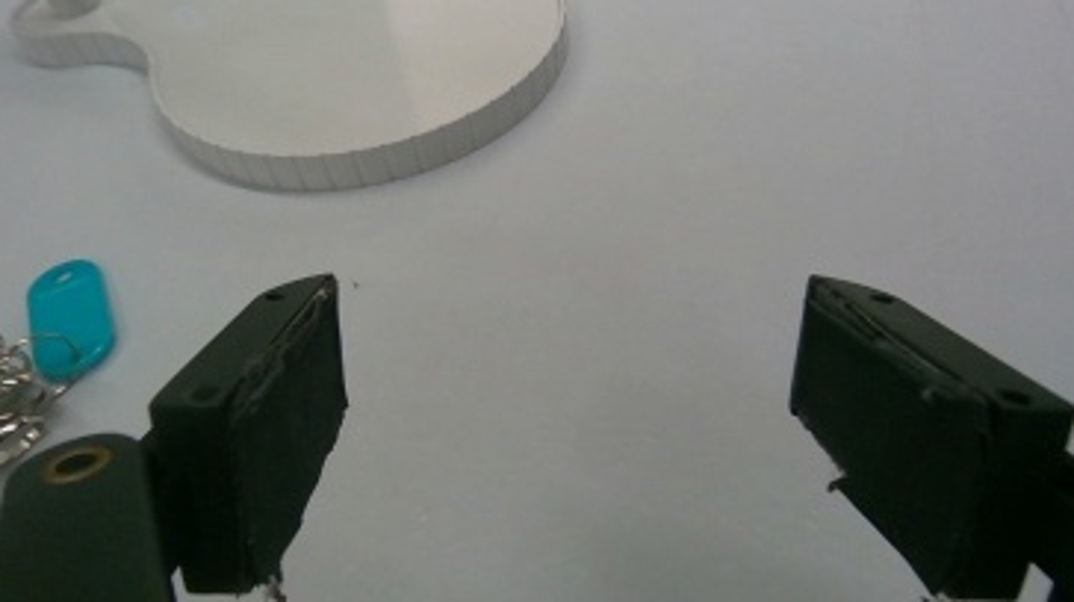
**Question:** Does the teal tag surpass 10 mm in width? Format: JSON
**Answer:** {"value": true}

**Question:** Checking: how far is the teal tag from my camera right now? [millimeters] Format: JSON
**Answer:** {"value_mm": 191}

